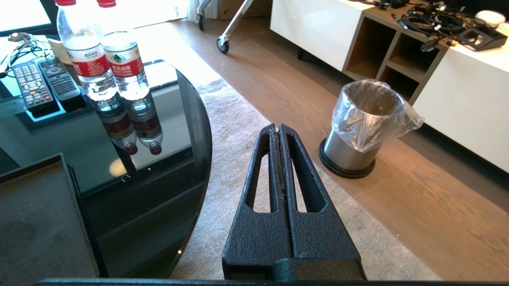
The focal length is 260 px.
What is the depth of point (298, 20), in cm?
145.9
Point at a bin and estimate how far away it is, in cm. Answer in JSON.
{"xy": [375, 117], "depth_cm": 78.6}
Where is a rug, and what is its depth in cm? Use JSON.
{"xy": [391, 263], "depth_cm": 80.1}
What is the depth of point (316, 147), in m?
1.120
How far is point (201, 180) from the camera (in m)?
0.427
